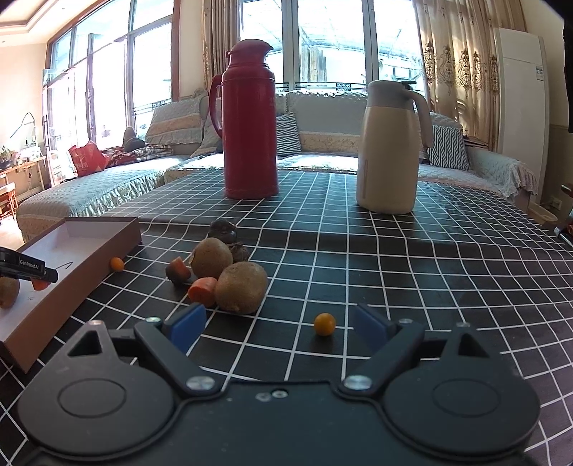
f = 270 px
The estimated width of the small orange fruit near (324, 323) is twenty-one millimetres.
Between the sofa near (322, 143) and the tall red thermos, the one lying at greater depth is the sofa.
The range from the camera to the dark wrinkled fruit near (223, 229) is four hundred ten millimetres.
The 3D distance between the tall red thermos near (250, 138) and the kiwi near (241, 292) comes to four hundred thirteen millimetres.
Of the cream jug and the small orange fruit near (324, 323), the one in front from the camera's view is the small orange fruit.
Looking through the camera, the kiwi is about two hundred fifty-eight millimetres away.
